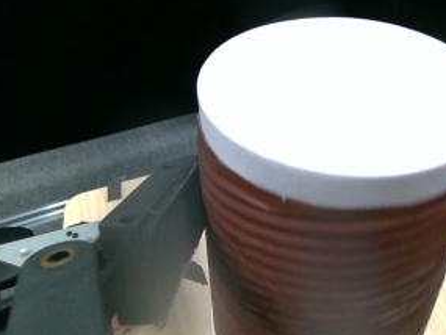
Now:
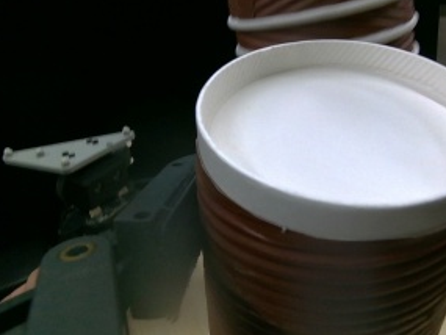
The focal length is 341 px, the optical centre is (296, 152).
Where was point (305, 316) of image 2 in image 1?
moved
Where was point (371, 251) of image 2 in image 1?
on the gripper
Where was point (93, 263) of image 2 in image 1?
on the gripper
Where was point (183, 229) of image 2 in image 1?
on the gripper
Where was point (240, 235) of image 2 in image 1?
on the gripper
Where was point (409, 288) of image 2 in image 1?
on the gripper
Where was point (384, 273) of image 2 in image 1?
on the gripper
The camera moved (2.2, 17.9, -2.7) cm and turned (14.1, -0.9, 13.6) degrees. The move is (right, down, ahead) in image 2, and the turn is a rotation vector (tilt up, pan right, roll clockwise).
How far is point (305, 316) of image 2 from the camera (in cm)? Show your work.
In image 1: it moved, so can't triangulate
Depth ≈ 6.5 cm
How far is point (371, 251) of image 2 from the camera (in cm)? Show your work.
In image 1: it moves with the camera, so can't triangulate
Depth ≈ 5.9 cm
